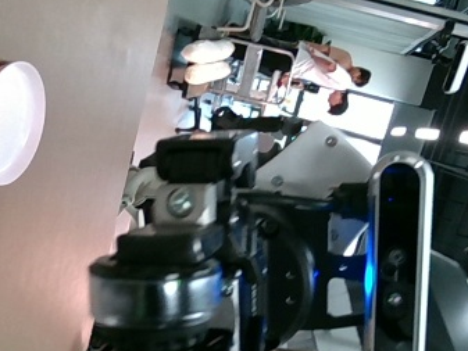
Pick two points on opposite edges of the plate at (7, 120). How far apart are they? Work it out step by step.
True size ≈ 17.5 cm
Edge pixels: (2, 185), (11, 62)
Apparent size = √((11 − 2)² + (185 − 62)²) = 123 px
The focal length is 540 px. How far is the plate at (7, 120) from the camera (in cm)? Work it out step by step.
Depth = focal length × true size / apparent size = 540 × 17.5 / 123 = 76.8 cm
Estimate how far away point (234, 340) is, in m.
0.181
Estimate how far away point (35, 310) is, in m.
1.063
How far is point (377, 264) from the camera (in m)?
0.230
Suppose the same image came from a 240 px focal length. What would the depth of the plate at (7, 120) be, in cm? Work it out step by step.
Depth = focal length × true size / apparent size = 240 × 17.5 / 123 = 34.1 cm
